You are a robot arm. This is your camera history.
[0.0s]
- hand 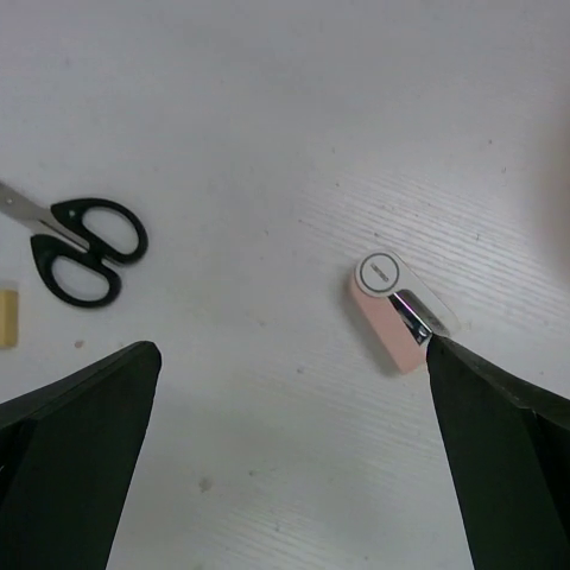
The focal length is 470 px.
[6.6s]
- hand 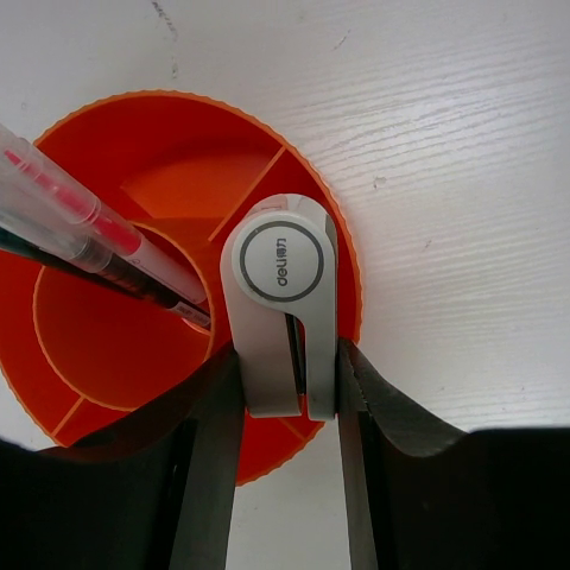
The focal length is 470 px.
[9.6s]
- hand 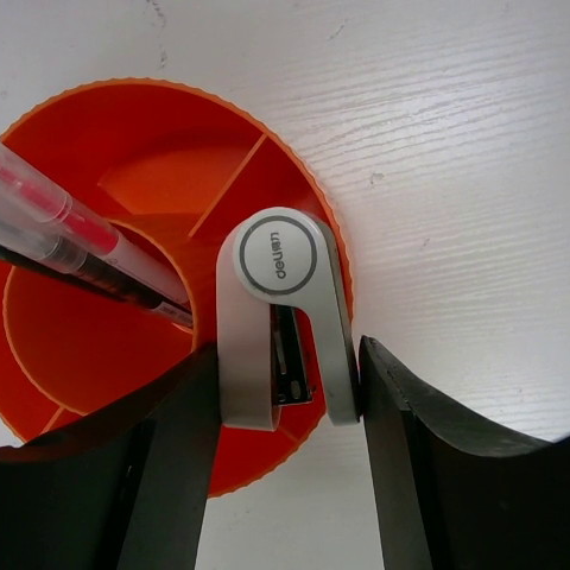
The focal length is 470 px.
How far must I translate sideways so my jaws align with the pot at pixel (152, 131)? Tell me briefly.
5.9 centimeters to the left, more or less.
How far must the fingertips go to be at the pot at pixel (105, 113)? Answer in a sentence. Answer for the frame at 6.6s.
I estimate 10.7 centimeters.
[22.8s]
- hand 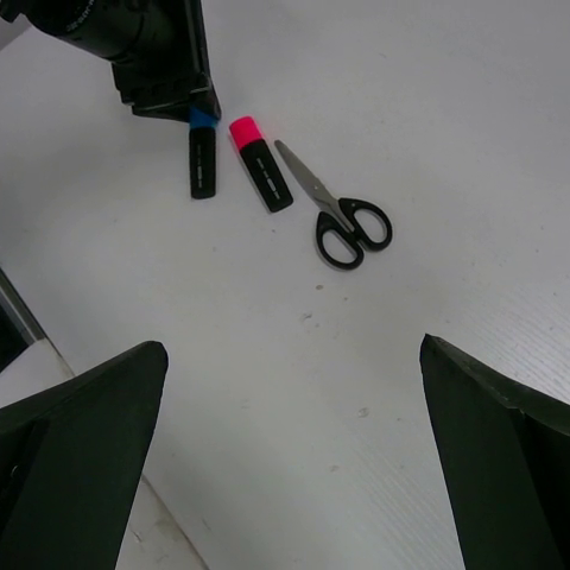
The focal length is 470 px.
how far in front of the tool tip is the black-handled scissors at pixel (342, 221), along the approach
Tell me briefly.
Looks like 22.5 centimeters.
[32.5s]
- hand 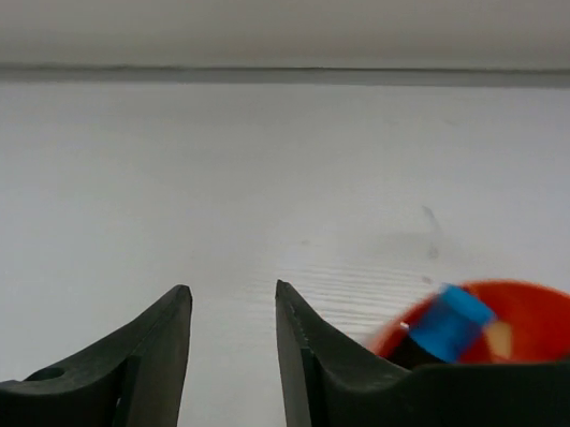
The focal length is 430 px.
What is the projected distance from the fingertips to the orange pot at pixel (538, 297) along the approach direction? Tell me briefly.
2.8 centimeters.
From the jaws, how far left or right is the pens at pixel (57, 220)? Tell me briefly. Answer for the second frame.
5.7 centimeters to the left, more or less.
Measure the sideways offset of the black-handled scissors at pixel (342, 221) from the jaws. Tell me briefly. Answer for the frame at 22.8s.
Estimate: 3.6 centimeters to the right.
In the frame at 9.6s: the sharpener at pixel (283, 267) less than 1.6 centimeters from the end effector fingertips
No
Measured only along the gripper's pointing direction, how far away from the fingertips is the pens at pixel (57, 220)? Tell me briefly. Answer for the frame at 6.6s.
0.7 centimeters ahead.
